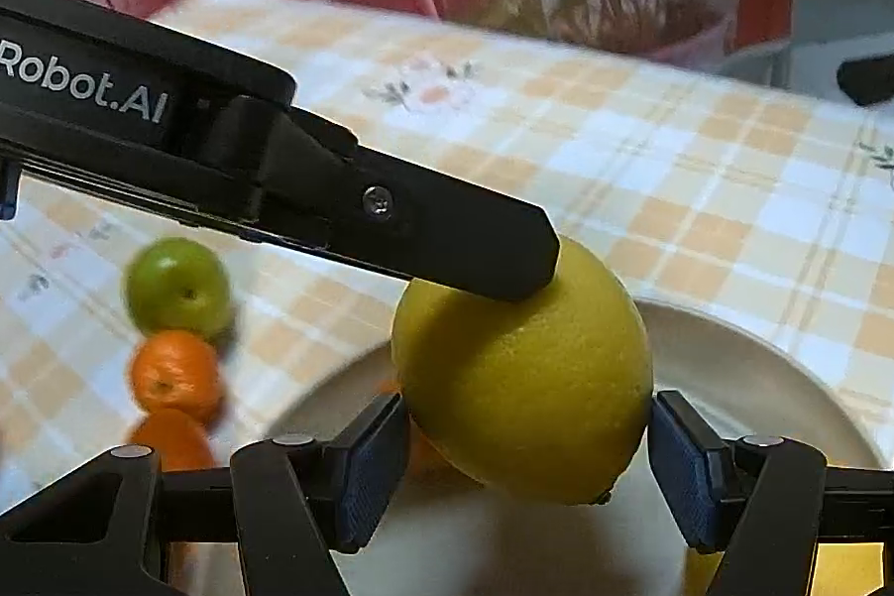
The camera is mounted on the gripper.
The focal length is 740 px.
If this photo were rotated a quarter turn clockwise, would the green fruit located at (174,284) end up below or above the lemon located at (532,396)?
Above
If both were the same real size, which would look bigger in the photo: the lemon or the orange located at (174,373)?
The lemon
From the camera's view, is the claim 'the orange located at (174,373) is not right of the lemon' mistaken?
No
